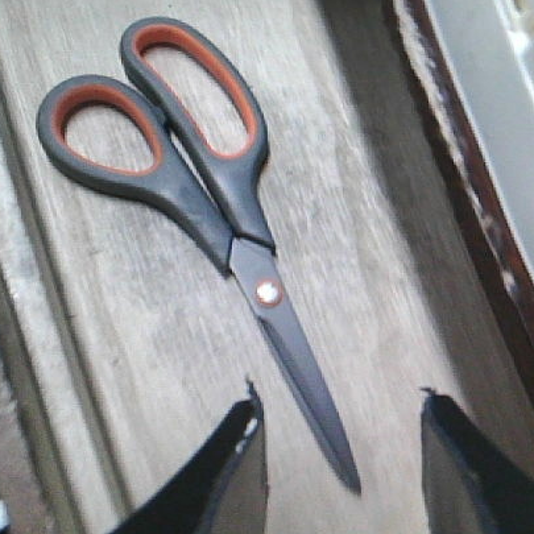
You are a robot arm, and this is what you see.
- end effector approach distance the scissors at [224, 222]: 6 inches
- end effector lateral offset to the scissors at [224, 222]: left: 2 inches
